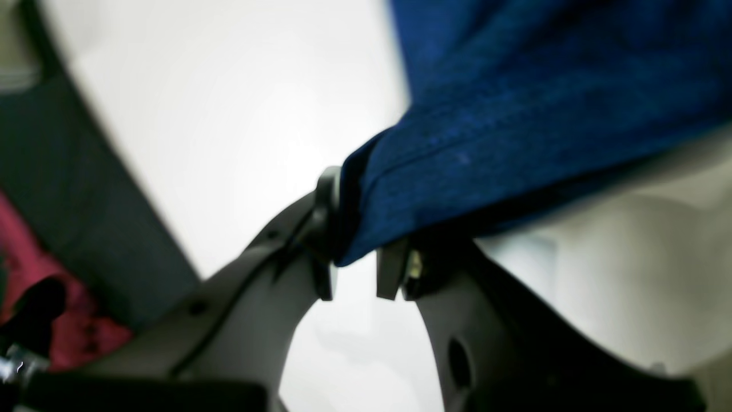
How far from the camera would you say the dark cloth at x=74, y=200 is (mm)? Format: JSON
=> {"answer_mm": 321}
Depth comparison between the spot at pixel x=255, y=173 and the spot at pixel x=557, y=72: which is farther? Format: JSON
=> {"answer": "spot at pixel x=255, y=173"}
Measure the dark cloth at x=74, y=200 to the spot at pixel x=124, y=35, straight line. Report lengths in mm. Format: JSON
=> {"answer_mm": 211}
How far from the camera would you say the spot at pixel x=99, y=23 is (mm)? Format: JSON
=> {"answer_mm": 219}
